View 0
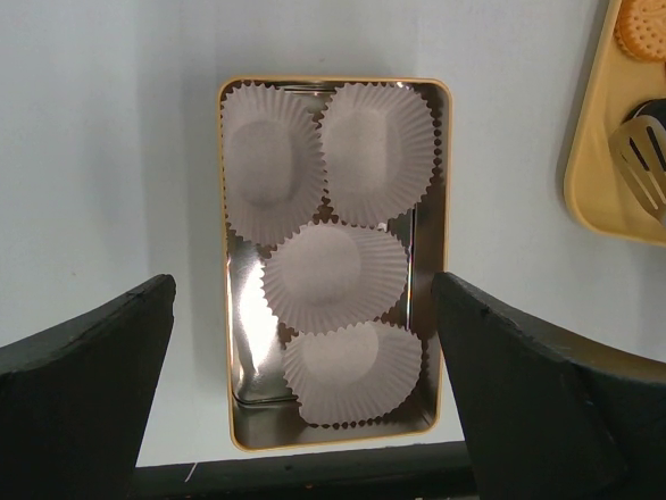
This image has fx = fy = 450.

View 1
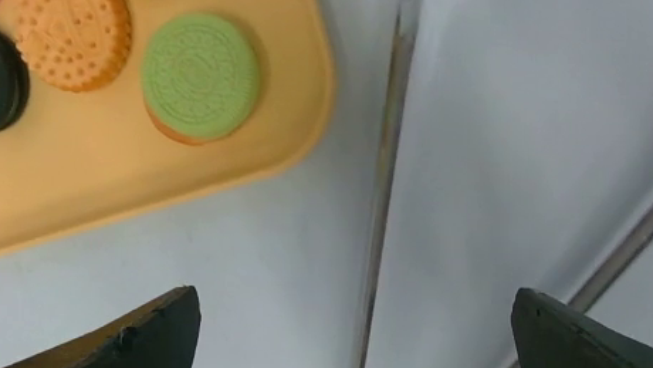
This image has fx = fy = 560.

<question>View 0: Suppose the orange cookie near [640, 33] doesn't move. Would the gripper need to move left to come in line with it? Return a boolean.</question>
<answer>False</answer>
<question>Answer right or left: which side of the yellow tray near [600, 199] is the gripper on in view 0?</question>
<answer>Left</answer>
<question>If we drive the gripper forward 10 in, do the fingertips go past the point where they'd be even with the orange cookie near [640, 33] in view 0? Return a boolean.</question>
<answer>True</answer>
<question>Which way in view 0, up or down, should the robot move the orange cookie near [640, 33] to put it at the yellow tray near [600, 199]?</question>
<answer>Down</answer>
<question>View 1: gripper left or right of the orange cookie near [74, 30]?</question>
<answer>Right</answer>
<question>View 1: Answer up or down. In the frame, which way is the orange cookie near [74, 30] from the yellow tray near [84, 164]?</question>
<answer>Up</answer>
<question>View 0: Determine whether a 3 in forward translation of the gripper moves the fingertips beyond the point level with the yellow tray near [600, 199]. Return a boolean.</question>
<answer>False</answer>
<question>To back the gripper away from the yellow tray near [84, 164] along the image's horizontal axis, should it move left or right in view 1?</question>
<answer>Right</answer>
